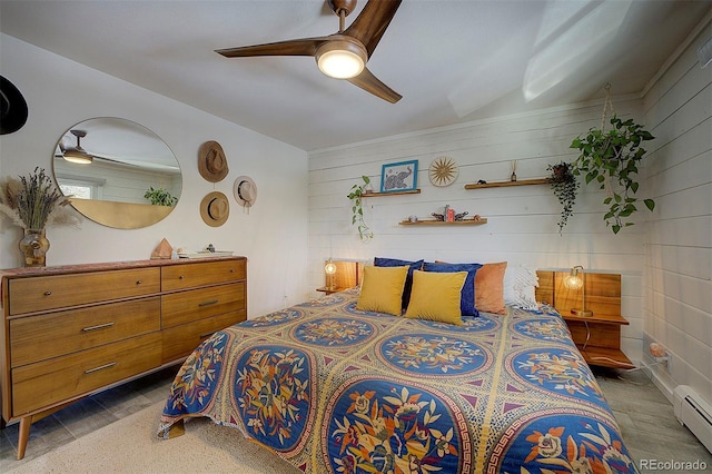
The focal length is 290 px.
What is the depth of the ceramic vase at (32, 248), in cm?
196.3
